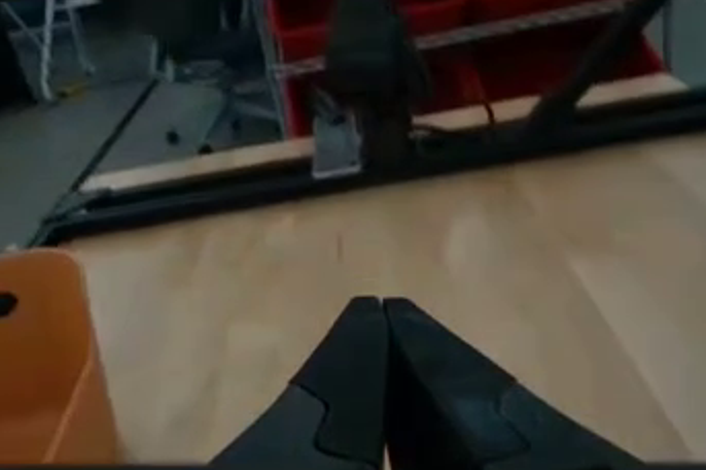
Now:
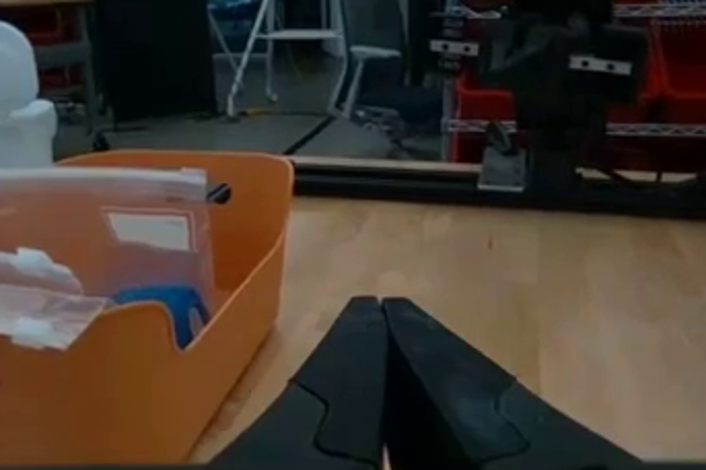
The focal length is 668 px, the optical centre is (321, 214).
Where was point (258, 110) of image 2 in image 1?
[77, 87]
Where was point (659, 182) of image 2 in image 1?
[494, 124]
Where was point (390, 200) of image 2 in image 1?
[224, 211]
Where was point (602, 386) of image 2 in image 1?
hidden
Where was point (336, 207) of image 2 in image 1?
[167, 235]
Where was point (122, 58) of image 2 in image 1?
out of view
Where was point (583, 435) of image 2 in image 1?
on the gripper
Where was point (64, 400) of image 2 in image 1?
out of view
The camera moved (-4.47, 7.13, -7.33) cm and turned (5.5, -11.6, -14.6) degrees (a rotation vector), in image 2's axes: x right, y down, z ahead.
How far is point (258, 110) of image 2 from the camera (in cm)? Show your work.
In image 1: (77, 87)
Lens distortion: small
Corrected for the turn = (77, 87) rotated by (-5.5, 11.6, 14.6) degrees = (252, 119)
Disparity in y = 119 - 110 = 9 px, too small to triangulate
Estimated depth ~ 487.3 cm
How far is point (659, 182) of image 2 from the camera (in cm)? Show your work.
In image 1: (494, 124)
Lens distortion: small
Corrected for the turn = (494, 124) rotated by (-5.5, 11.6, 14.6) degrees = (656, 251)
Disparity in y = 251 - 182 = 69 px
Pixels from centre = 251 - 214 = 37 px
Depth = (focal length * move down - pixels from centre * move ahead) / disparity = (668 * 7.13 - 37 * (-7.33)) / 69 = (4762.84 - (-271.21)) / 69 = 5034.05 / 69 = 73.0 cm
